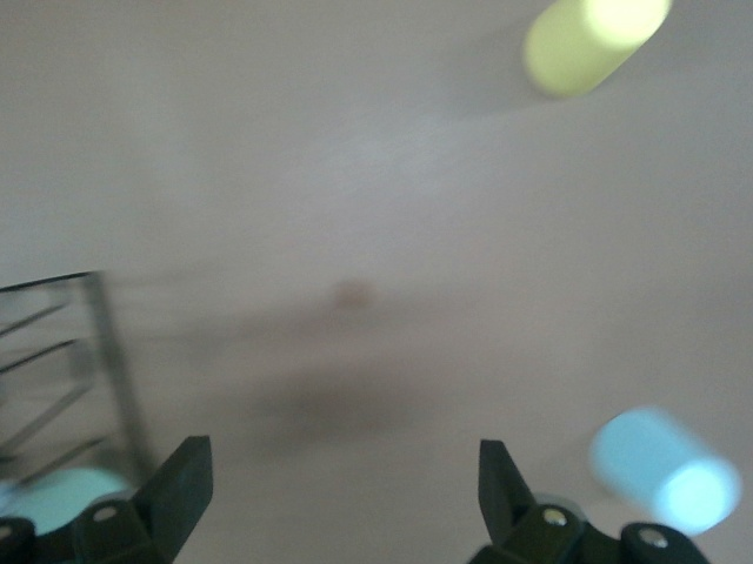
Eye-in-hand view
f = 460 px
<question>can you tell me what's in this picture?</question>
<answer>a blurry view from above a shiny grey surface, with a yellow cylinder and a blue one that look like cups, a dark wire rack, something pale teal near the rack, and two black gripper fingers at the bottom.</answer>
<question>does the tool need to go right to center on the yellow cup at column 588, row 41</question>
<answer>Yes</answer>
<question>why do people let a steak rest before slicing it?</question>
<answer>resting helps the meat hold on to more of its juices when you cut it.</answer>
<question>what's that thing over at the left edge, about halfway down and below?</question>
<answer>it looks like a dark wire rack.</answer>
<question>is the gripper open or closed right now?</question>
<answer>it's open, with its two fingers spread well apart.</answer>
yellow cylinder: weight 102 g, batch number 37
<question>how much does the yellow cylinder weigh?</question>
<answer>it weighs 102 g.</answer>
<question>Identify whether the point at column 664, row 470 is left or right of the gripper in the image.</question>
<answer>Right</answer>
